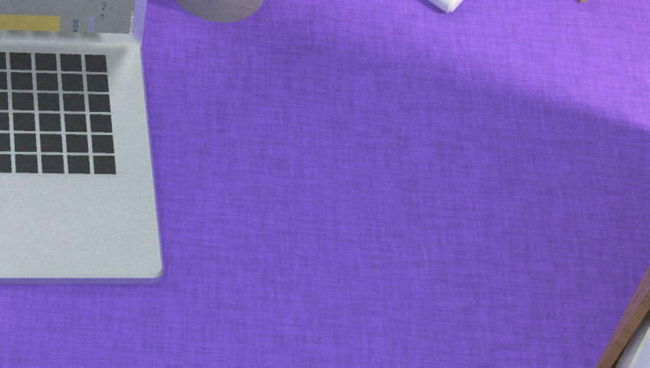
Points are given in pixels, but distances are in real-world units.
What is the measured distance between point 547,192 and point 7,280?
16.99 inches

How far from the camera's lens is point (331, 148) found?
1.510 meters

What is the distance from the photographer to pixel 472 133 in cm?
154.8

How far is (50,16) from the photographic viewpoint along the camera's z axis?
1.483m

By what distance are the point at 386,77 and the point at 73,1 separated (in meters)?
0.259

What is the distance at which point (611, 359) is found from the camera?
1.377 meters

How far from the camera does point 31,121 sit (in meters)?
1.448

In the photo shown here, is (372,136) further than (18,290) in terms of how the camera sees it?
Yes

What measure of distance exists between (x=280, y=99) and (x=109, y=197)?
17.6 centimetres

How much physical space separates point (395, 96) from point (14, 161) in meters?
0.314

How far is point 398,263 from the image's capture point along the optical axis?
57.49 inches

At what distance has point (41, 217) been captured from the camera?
4.600ft

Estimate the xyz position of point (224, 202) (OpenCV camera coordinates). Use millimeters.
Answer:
(-75, 14, 1458)

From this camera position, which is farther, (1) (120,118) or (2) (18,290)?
(1) (120,118)

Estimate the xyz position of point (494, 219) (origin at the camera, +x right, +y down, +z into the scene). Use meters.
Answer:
(0.130, 0.027, 1.503)

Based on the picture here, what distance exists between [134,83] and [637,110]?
41.6cm

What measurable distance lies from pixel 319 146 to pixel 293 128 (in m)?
0.025

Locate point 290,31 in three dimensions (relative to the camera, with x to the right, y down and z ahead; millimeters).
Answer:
(-28, -122, 1569)

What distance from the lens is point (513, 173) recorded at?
1.533m

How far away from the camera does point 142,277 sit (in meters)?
1.393
